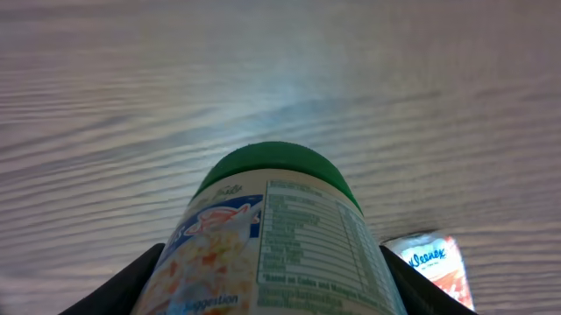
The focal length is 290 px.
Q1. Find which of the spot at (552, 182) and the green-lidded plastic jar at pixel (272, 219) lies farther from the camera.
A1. The spot at (552, 182) is further.

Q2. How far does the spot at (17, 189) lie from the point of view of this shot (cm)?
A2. The camera is 22.8 centimetres from the spot at (17, 189).

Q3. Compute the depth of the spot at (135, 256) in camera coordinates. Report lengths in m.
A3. Maybe 0.231 metres.

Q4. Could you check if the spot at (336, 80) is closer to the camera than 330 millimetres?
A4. Yes.

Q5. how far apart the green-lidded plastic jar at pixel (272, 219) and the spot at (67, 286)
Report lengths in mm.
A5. ~250 millimetres

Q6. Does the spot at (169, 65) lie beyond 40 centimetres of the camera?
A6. No.

